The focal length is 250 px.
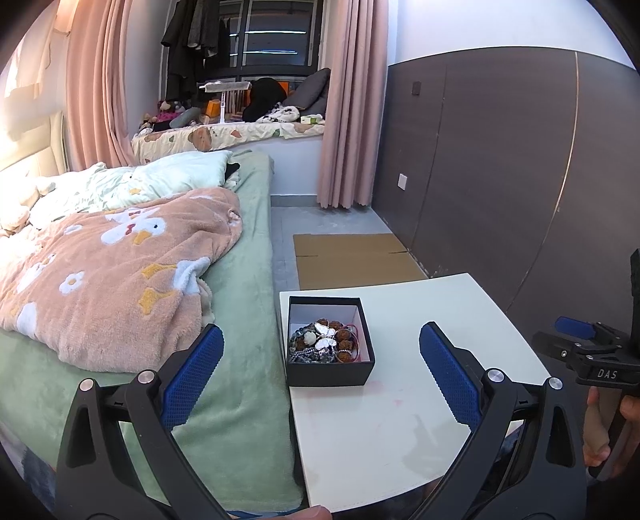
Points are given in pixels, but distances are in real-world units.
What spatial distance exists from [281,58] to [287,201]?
172.8cm

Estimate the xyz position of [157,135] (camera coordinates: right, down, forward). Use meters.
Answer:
(-1.249, -0.930, 1.408)

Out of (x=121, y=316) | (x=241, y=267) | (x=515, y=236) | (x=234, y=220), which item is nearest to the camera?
(x=121, y=316)

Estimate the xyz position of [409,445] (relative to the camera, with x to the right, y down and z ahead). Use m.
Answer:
(0.108, 0.231, 0.220)

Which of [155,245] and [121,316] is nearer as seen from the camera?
[121,316]

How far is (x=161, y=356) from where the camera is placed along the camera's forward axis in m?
0.267

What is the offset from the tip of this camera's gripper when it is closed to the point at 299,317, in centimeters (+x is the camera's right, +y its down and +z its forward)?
(-3.2, 6.0, 24.3)

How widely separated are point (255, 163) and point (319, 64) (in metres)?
1.773

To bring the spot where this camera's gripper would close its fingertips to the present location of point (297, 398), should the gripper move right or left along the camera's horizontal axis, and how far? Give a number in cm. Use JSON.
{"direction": "left", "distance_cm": 2.8}

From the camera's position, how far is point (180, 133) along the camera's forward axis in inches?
56.24

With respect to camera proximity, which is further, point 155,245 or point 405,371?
point 155,245

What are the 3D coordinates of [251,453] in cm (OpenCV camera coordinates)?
(-7.9, 22.7, 20.7)

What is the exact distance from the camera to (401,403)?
0.901 feet

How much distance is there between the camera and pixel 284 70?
205.7 cm

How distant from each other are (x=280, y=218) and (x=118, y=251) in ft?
4.578

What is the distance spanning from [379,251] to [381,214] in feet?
1.647

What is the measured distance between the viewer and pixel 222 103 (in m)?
1.480

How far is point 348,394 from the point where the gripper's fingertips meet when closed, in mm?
217

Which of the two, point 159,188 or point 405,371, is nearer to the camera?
point 405,371

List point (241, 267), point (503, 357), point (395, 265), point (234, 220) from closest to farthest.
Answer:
1. point (503, 357)
2. point (241, 267)
3. point (234, 220)
4. point (395, 265)

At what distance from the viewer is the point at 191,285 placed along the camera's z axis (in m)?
0.360

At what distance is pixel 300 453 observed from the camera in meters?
0.215

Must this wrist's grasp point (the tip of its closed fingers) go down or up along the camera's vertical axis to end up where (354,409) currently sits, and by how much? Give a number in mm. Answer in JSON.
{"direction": "down", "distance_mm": 159}

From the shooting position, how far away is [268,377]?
0.997 feet

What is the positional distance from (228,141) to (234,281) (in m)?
1.478

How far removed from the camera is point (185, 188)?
2.380 feet

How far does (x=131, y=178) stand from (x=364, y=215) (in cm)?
159.2
